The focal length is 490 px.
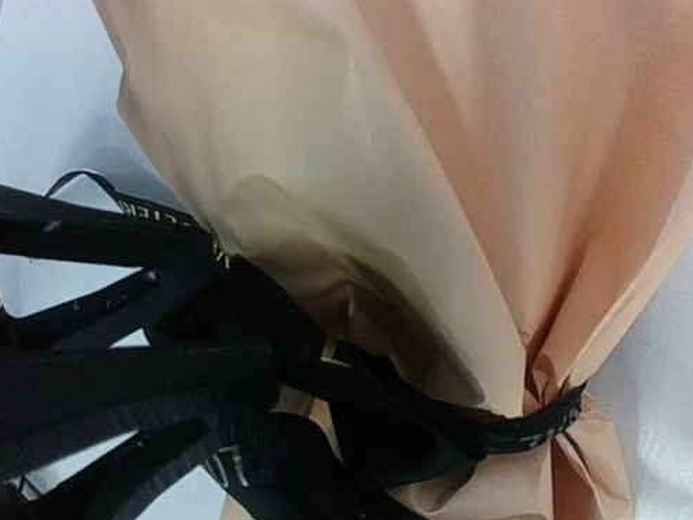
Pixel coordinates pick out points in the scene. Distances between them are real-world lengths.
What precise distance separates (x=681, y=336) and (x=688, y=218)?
0.055m

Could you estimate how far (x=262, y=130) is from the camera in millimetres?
79

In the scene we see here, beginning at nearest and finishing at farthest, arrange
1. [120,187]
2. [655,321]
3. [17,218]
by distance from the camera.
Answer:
1. [17,218]
2. [655,321]
3. [120,187]

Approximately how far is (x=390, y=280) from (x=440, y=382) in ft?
0.084

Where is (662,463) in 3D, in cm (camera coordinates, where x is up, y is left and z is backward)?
(-6.1, -9.8, -11.8)

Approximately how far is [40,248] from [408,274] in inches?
3.07

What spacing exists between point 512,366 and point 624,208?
0.041 metres

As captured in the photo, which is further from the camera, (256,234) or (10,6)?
(10,6)

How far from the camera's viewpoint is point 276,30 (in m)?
0.070

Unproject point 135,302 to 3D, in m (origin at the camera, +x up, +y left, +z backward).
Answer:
(-0.010, 0.053, -0.113)

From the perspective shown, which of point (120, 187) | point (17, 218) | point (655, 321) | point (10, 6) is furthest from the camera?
point (10, 6)

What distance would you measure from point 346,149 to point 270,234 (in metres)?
0.028

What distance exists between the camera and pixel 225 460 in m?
0.091

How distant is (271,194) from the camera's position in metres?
0.084

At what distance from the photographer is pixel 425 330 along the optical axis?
0.091 meters

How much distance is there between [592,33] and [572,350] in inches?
2.77

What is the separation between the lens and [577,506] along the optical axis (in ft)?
0.309

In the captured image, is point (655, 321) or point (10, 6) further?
point (10, 6)

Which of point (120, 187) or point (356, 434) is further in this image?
point (120, 187)

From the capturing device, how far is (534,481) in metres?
0.093

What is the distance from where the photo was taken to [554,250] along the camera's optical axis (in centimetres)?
10.0

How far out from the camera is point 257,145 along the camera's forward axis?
3.17 inches

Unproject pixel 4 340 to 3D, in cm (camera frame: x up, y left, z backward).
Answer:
(-1.9, 8.8, -10.2)
